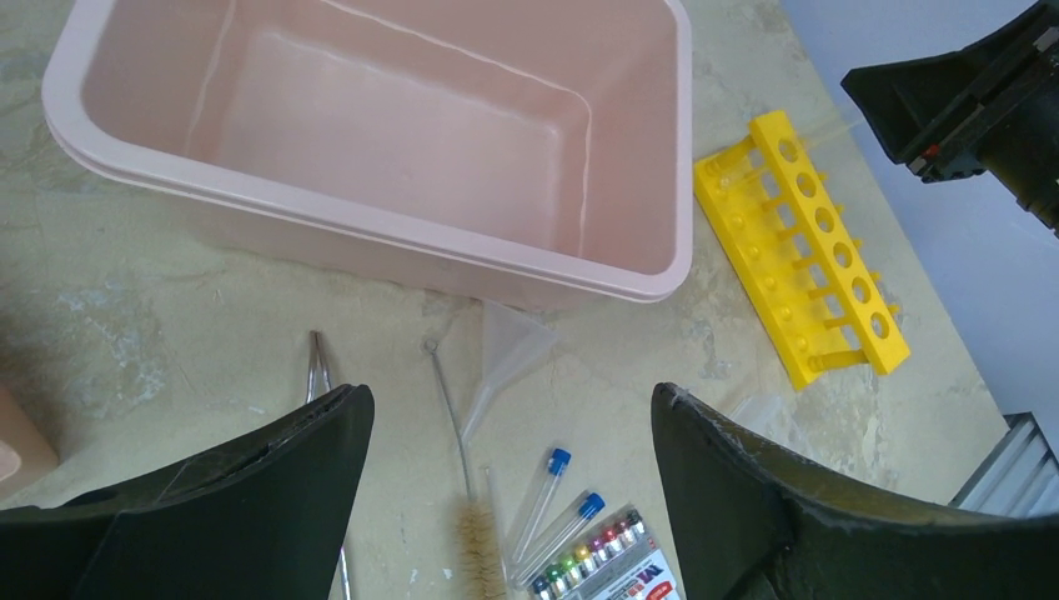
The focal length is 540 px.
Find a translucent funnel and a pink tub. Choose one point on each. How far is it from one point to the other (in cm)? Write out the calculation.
Translucent funnel: at (520, 340), depth ≈ 39.9 cm
Pink tub: at (435, 144), depth ≈ 40.7 cm
Difference in the image plane ≈ 16.2 cm
Depth difference = 40.7 − 39.9 = 0.8 cm
Distance = √(difference in the image plane² + depth difference²) = √(16.2² + 0.8²) = 16.2 cm
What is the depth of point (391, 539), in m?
0.333
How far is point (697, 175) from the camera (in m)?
0.496
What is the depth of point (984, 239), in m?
0.580
